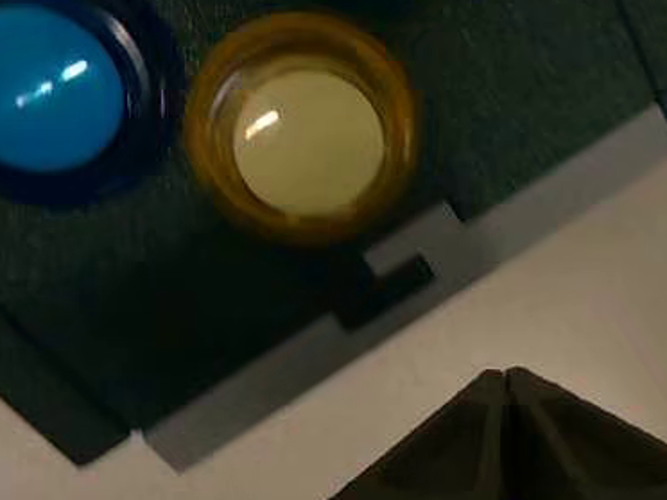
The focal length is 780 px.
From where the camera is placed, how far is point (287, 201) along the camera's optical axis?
11.1 centimetres

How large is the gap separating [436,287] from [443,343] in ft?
0.332

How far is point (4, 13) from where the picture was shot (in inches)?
3.90

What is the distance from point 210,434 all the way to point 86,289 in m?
0.031

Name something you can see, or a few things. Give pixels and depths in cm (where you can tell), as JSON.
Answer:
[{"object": "blue button", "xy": [34, 85]}, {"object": "yellow button", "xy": [305, 133], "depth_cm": 10.7}]

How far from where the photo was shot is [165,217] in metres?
0.118

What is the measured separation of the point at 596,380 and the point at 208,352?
15.5cm

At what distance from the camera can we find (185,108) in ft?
0.364

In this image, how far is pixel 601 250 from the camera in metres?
0.221

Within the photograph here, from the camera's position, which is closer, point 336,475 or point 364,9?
point 364,9

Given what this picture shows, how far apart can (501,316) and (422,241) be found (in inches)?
4.25

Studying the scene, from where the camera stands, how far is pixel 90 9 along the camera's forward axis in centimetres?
10.0

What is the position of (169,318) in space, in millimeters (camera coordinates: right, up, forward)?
(-24, -11, 124)

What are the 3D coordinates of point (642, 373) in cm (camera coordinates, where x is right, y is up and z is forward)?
(10.1, -4.1, 24.1)

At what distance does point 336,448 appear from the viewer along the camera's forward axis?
0.235 metres

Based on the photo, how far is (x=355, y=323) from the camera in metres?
0.129

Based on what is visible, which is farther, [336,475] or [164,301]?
[336,475]
